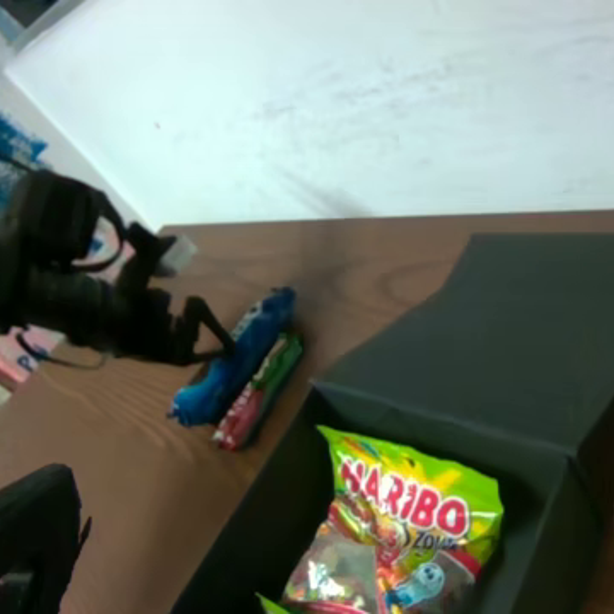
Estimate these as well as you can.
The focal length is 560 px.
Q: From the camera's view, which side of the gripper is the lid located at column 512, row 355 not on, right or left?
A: Left
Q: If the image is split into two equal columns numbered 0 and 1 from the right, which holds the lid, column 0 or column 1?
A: Column 0
